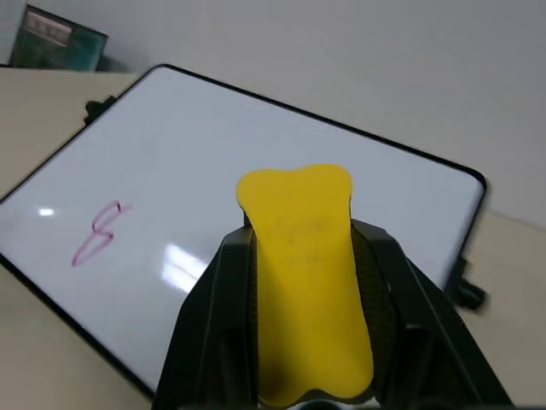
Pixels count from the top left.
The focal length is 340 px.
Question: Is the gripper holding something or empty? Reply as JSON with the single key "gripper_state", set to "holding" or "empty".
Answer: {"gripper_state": "holding"}

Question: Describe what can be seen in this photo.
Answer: A black gripper holds a yellow object with rounded corners in front of a white board with a black frame. The board has a reddish-pink squiggle drawn on it and some bright reflections. Behind it are a pale wall and, in the upper left corner, part of a dark greenish object.

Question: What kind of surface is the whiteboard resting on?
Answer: It is on a plain, light beige surface.

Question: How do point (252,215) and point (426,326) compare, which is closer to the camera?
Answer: point (426,326)

